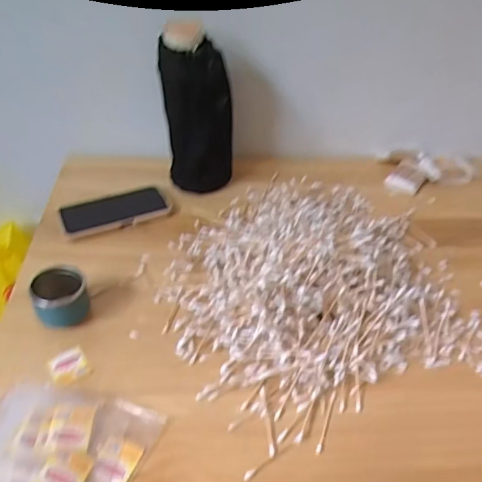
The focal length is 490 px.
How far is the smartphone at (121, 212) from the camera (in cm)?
74.3
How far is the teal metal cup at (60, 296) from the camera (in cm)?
58.5
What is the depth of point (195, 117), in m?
0.702
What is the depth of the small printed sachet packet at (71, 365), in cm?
54.6
